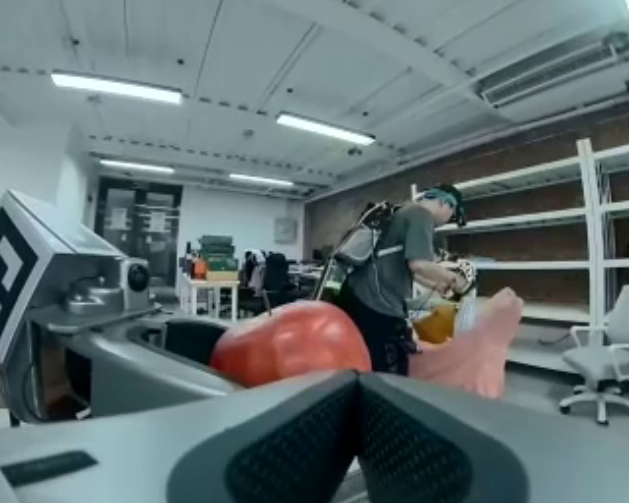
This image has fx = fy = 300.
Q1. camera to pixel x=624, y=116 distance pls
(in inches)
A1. 58.6 in

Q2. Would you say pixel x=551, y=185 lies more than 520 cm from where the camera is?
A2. no

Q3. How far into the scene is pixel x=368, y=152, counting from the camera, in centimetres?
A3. 396.0 cm

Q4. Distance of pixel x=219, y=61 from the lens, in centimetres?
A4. 216.6 cm

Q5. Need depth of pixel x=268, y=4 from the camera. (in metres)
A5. 1.547 m

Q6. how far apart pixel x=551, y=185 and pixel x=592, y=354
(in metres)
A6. 1.587 m

